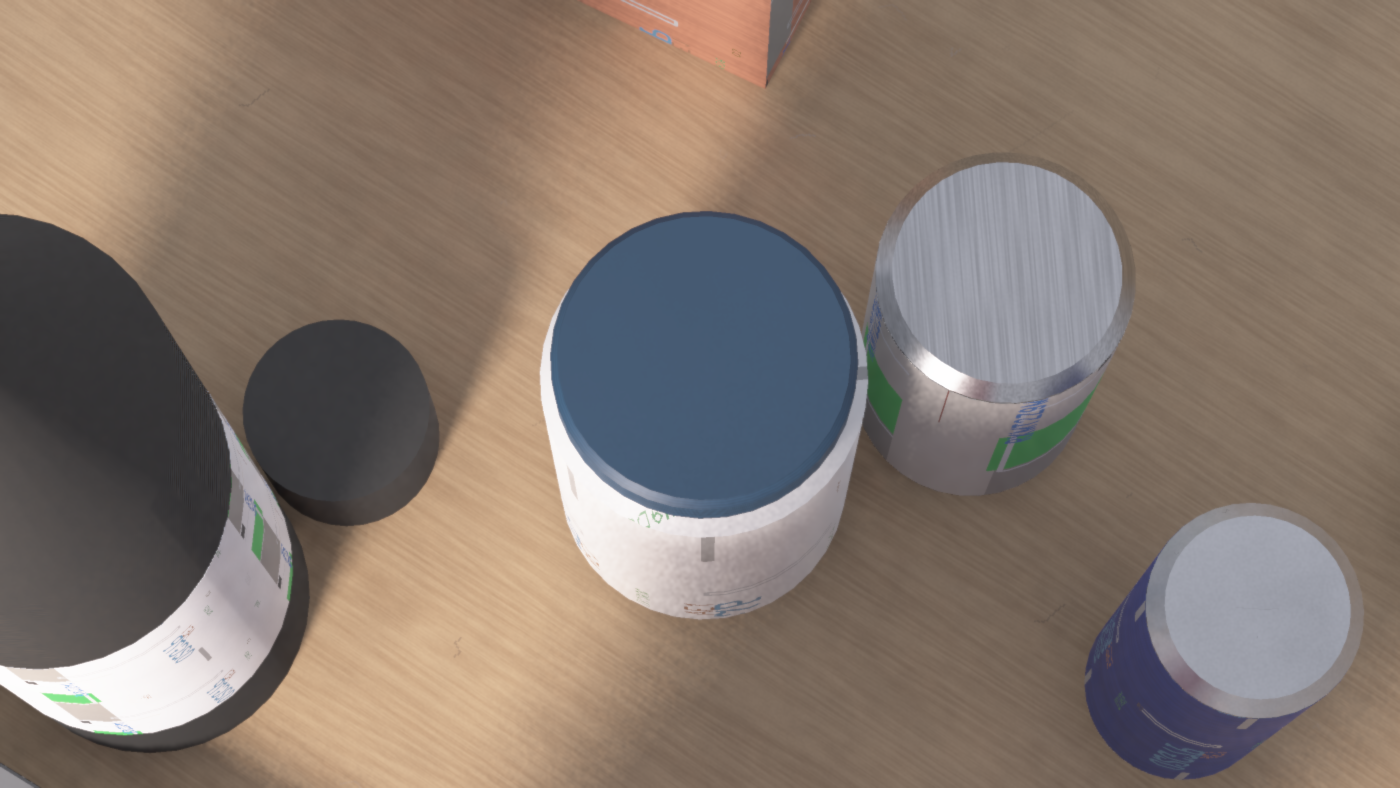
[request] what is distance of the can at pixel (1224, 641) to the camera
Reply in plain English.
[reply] Around 763 mm.
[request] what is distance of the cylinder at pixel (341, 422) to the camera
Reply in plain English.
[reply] Around 877 mm.
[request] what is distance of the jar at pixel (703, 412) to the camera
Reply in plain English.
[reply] Around 764 mm.
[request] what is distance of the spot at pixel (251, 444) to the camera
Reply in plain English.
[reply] Around 875 mm.
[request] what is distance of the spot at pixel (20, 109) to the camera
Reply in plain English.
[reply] Around 935 mm.
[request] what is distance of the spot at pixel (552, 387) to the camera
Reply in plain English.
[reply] Around 783 mm.
